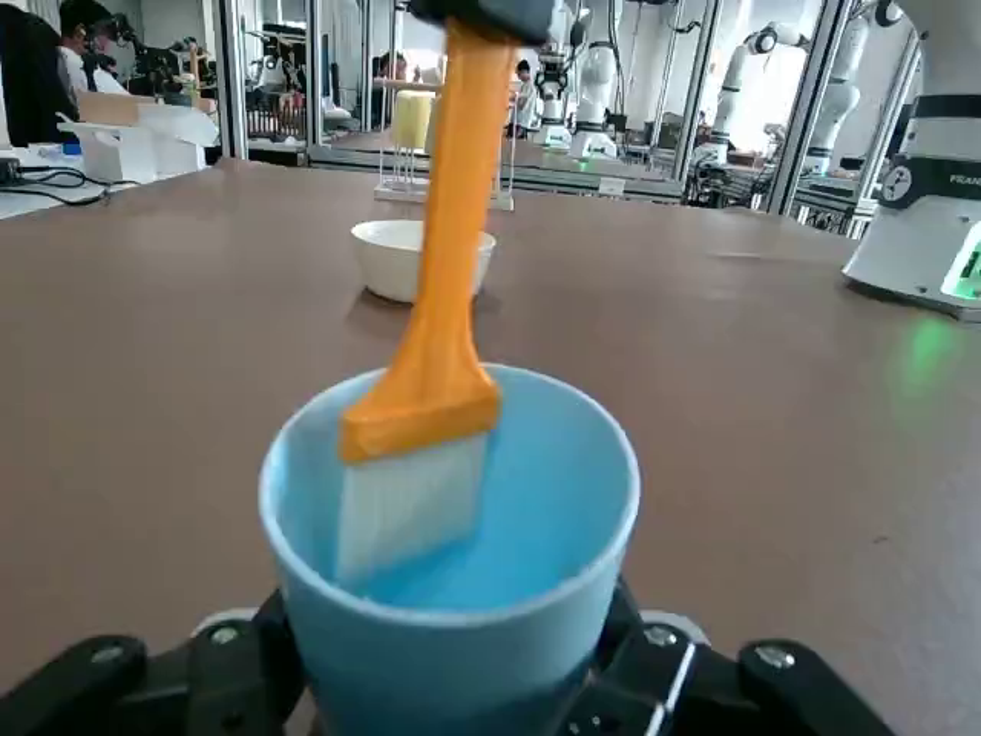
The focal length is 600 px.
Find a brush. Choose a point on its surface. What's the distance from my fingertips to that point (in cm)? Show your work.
Where the fingertips would meet: pixel (461, 569), depth ≈ 15.6 cm
Brush: pixel (414, 437), depth ≈ 11.6 cm
Forward = object depth − fingertip depth = 11.6 − 15.6 = -4.0 cm
Right of the fingertips ≈ -0.7 cm
Down from the fingertips ≈ -3.9 cm
Straight-line distance = √(forward² + right² + down²) = √((-4.0)² + (-0.7)² + (-3.9)²) = 5.6 cm
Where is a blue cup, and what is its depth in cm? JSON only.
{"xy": [468, 643], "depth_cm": 8.2}
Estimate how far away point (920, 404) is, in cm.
38.5
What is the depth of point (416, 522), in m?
0.128
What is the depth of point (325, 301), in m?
0.461
